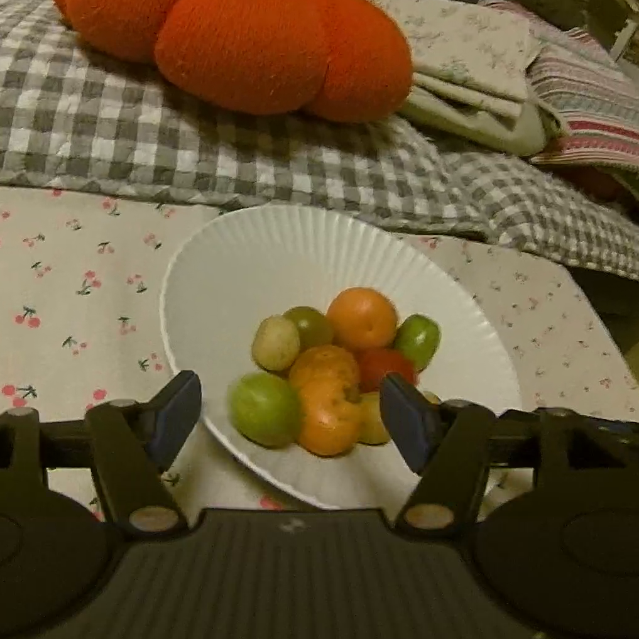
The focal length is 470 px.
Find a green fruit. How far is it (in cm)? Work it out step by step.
Location: (264, 405)
Opposite edges: (264, 372), (264, 446)
Span in pixels = 446 - 372 = 74 px
Real span ≈ 3.1 cm
Distance from the camera = focal length × real span / span in pixels = 470 × 3.1 / 74 = 19.7 cm
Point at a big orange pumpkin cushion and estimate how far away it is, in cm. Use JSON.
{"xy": [260, 43], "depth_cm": 30.4}
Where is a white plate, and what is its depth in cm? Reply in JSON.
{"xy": [253, 264], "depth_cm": 28.0}
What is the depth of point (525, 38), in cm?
58.3
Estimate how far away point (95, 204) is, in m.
0.300
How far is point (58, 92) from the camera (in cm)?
29.4
